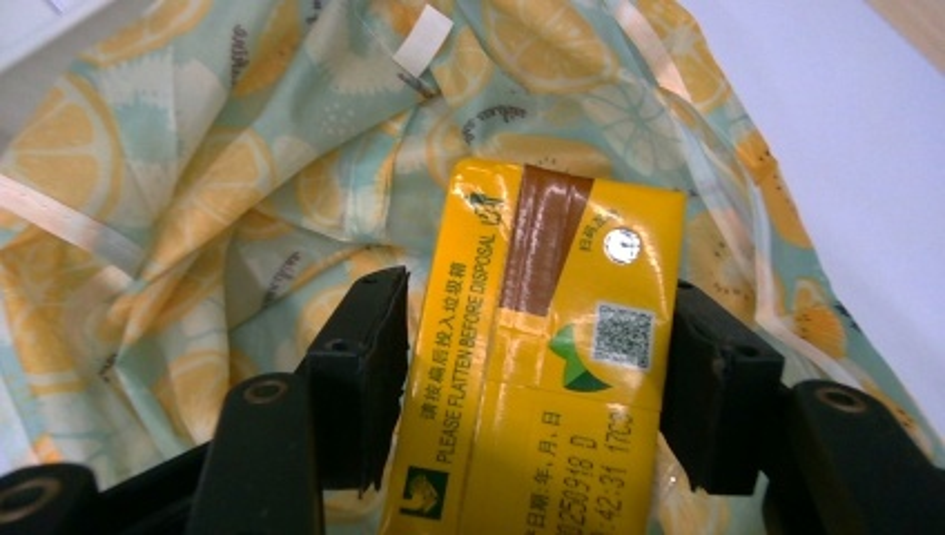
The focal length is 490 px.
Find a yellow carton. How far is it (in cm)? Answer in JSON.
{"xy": [529, 422], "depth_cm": 6.5}
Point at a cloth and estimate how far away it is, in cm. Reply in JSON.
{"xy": [230, 157], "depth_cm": 13.3}
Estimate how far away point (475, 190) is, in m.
0.08
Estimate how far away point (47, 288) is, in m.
0.12
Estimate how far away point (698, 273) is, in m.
0.16
